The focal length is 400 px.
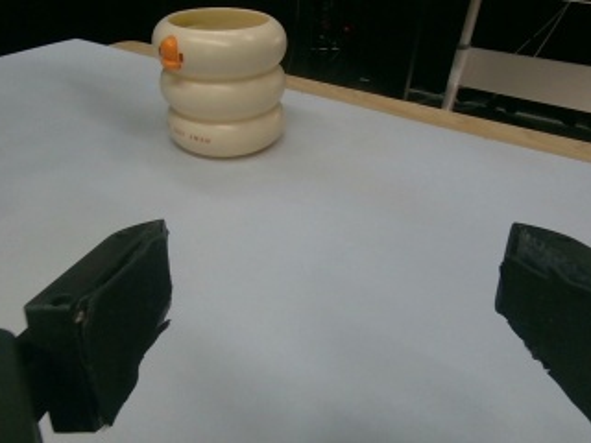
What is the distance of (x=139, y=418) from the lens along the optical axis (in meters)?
0.165

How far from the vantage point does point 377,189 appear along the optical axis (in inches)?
12.02

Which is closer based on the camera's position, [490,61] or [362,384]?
[362,384]

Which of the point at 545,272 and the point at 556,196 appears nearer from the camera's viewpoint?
the point at 545,272

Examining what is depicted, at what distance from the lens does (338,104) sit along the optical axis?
437 millimetres

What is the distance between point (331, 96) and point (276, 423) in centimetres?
41.5

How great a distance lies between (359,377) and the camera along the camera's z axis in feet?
0.601

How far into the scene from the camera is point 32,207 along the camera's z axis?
0.274 meters

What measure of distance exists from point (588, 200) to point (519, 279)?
0.278m

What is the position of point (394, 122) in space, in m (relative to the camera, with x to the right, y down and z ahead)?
(0.098, -0.099, 0.400)

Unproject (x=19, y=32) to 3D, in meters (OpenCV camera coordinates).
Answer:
(-0.501, -0.344, 0.719)

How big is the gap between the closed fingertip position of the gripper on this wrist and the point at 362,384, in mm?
98

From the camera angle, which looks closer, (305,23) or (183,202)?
(183,202)

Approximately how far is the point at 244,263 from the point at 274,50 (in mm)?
163

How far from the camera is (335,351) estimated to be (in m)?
0.193

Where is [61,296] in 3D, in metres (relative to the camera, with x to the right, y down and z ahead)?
(-0.036, 0.012, 0.062)

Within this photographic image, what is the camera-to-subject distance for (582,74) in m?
1.377

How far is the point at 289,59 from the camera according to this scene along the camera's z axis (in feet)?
5.069

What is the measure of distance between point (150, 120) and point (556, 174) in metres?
0.365

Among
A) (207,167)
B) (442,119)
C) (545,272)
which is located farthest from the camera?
(442,119)

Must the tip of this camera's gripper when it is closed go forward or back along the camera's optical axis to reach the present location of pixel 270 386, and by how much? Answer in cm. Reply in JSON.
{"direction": "forward", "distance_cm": 6.6}

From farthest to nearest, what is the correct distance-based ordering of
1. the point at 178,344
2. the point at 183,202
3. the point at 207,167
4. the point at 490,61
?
the point at 490,61, the point at 207,167, the point at 183,202, the point at 178,344

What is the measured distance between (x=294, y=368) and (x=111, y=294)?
0.135 metres

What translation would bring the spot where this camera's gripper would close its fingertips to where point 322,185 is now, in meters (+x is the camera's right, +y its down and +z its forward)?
(0.012, -0.034, 0.195)

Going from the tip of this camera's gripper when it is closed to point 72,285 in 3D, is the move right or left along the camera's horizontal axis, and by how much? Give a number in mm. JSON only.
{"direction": "left", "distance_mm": 44}

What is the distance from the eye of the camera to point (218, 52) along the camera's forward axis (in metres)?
0.277

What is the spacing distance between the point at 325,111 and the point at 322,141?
0.067m
